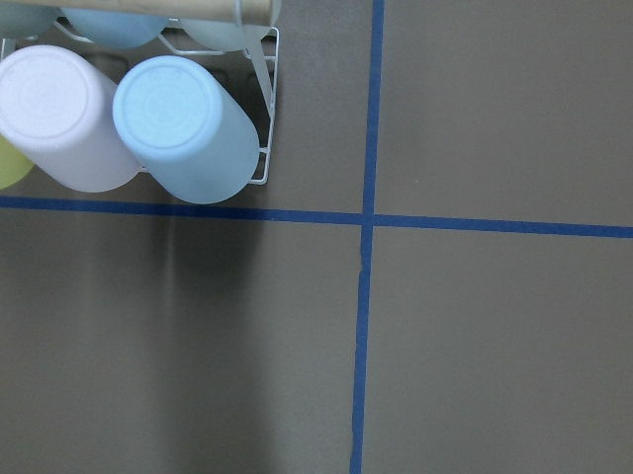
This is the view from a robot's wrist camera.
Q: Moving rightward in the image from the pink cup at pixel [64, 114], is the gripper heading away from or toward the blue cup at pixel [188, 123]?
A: toward
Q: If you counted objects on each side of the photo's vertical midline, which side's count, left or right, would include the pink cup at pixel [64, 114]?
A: left
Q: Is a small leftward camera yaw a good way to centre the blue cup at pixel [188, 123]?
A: yes
